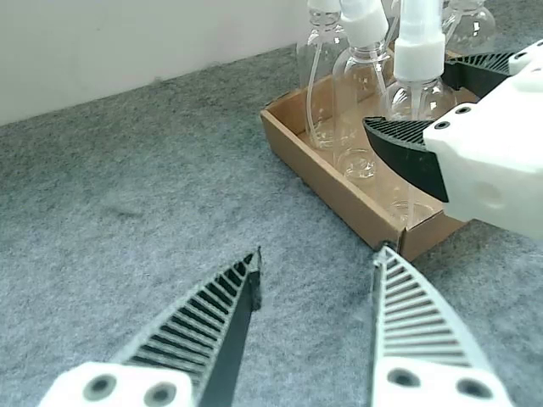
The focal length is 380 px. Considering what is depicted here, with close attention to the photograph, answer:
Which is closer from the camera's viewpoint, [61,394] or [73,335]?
[61,394]

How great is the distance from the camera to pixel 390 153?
15.9cm

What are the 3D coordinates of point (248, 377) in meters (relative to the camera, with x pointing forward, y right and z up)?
(0.211, -0.013, -0.096)

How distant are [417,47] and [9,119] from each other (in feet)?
1.428

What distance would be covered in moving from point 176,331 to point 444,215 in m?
0.180

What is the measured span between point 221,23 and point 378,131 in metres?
0.300

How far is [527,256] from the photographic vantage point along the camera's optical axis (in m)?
0.230

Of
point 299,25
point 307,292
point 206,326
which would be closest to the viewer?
point 206,326

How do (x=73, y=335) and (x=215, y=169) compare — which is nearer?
(x=73, y=335)

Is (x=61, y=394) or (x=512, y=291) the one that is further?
(x=512, y=291)

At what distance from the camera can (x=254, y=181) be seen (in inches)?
12.08

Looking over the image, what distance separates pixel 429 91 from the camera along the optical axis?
0.184 metres

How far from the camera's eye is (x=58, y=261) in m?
0.286

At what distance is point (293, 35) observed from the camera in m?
0.432

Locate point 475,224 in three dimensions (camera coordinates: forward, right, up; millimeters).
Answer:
(250, 133, -14)

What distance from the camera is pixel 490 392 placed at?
0.071m

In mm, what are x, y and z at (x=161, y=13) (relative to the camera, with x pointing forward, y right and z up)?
(385, -110, 190)

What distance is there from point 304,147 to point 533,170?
6.60 inches

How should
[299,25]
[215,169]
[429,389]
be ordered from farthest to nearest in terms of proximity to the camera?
[299,25], [215,169], [429,389]

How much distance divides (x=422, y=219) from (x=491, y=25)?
131mm

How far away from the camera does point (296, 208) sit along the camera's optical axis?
28.2cm

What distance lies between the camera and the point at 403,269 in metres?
0.110

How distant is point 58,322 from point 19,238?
3.83 inches
